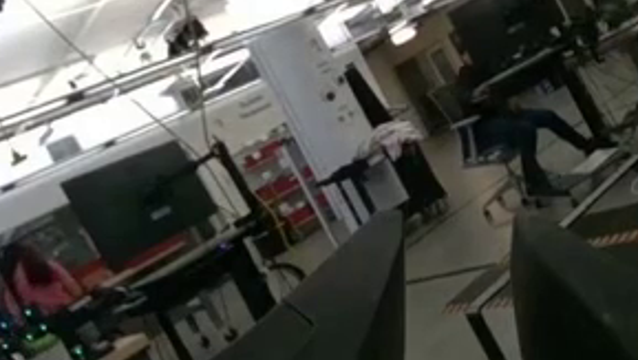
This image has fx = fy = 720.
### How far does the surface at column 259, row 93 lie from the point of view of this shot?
Looks like 506.1cm.

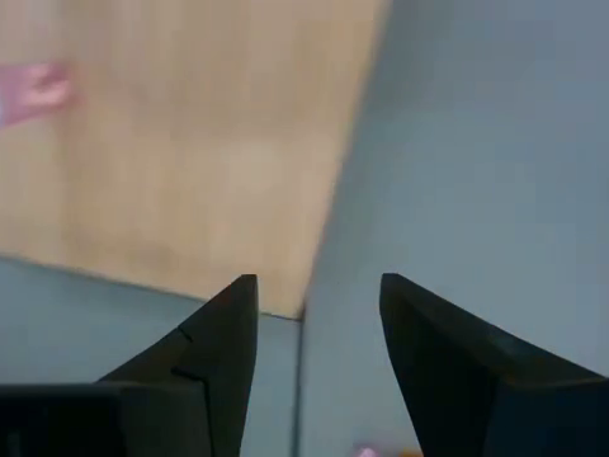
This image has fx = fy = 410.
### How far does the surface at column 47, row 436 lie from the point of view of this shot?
Looks like 3.5cm.

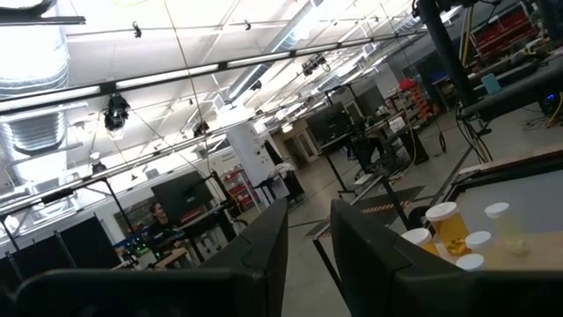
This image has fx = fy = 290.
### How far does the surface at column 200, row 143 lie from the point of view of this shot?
Looks like 485.6cm.

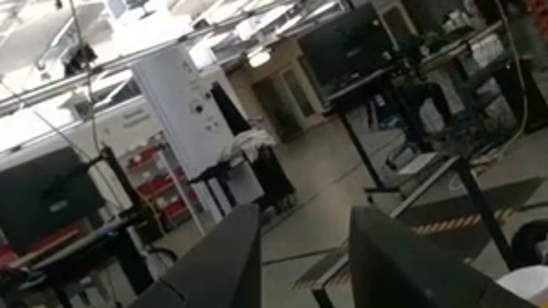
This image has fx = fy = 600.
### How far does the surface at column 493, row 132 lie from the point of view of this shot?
Looks like 402.2cm.

